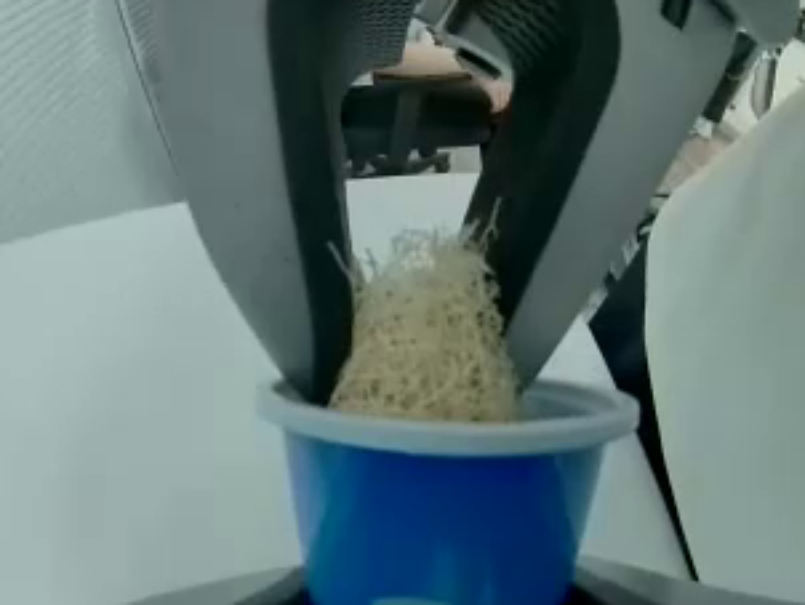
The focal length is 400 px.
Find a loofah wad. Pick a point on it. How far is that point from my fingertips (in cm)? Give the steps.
Where the fingertips would meet: pixel (450, 544), depth ≈ 11.0 cm
Loofah wad: pixel (430, 355), depth ≈ 6.5 cm
Ahead = object depth − fingertip depth = 6.5 − 11.0 = -4.5 cm
Right of the fingertips ≈ -0.7 cm
Down from the fingertips ≈ -5.4 cm
Distance = √(ahead² + right² + down²) = √((-4.5)² + (-0.7)² + (-5.4)²) = 7.1 cm
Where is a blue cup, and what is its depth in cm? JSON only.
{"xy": [441, 537], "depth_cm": 6.3}
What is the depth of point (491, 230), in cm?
7.0
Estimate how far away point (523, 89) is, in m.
0.072
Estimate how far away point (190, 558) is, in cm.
17.1
